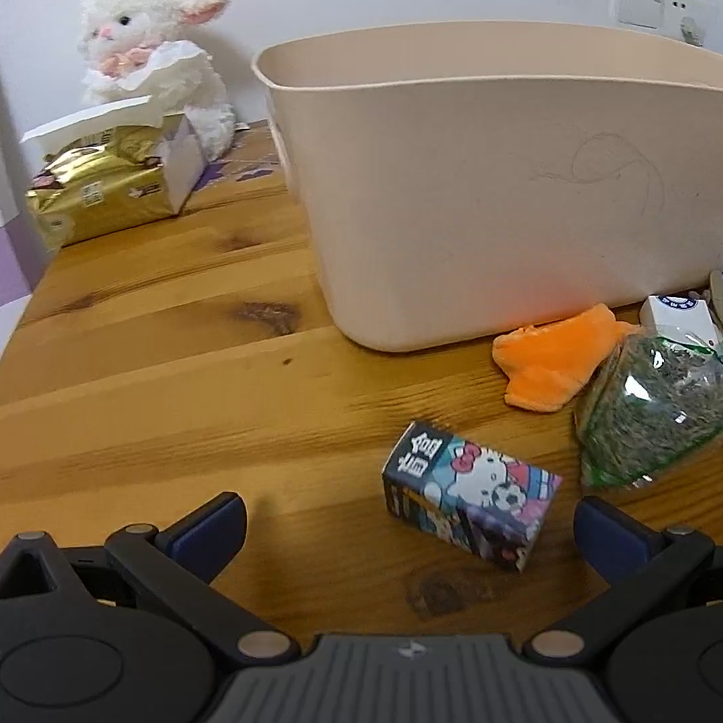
1. What's the 3D distance the gold tissue pack at (103, 188) to the round wooden table at (177, 378)? Roughly is fine. Reply in plain English.
Straight-line distance, the gold tissue pack at (103, 188) to the round wooden table at (177, 378): 21 cm.
2. What's the 3D distance the white plush lamb at (155, 48) to the beige plastic bin at (546, 210)? Roughly is fine. Reply in plain English.
Straight-line distance, the white plush lamb at (155, 48) to the beige plastic bin at (546, 210): 40 cm.
3. open gripper how much for the Hello Kitty carton at (469, 494)? Roughly is fine. Answer in a sentence.
The width across the Hello Kitty carton at (469, 494) works out to 3 cm.
4. Tell me how far into the scene the white plush lamb at (155, 48) sits, measured from the camera. Roughly is fine. Answer in a sentence.
From the lens, the white plush lamb at (155, 48) is about 33 cm away.
